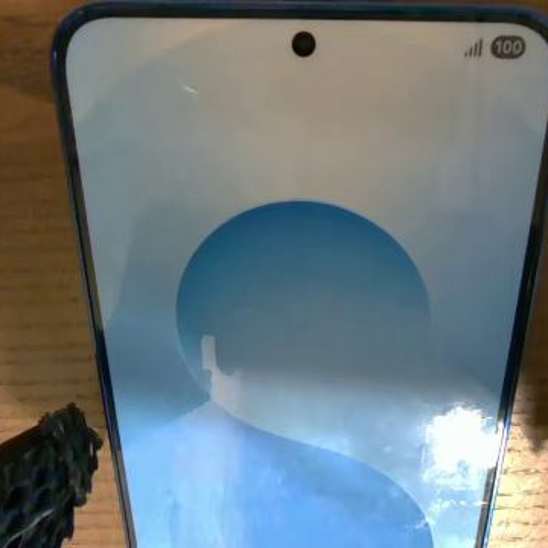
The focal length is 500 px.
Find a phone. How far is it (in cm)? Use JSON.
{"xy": [311, 143], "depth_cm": 7.6}
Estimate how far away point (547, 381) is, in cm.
9.5
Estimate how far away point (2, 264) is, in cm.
9.1
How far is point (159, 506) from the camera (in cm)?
10.1
